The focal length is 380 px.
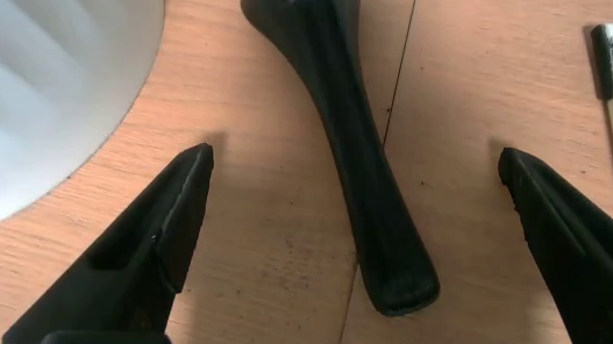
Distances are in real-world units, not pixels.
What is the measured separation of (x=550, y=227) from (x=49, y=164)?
0.15 meters

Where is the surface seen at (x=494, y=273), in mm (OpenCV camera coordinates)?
(59, 32, 116)

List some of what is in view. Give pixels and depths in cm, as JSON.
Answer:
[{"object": "black utensil handle", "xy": [344, 133], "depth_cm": 12.4}]

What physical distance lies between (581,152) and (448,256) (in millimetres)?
64

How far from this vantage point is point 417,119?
13.6 centimetres

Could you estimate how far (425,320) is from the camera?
11.3 cm

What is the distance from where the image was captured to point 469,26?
150 millimetres

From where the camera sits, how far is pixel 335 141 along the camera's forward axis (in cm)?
12.5

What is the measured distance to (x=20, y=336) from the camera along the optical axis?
0.06 metres

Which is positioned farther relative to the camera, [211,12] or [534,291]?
[211,12]

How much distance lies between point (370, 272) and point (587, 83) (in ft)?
0.38

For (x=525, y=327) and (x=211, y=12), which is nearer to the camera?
(x=525, y=327)

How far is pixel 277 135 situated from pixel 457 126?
66 mm

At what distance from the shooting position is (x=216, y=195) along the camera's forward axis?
131 mm

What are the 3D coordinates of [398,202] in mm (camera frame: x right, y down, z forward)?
(29, 10, 117)

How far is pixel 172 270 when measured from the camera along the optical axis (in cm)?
9.0

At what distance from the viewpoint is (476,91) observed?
0.14 metres

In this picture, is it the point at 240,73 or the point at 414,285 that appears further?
the point at 240,73
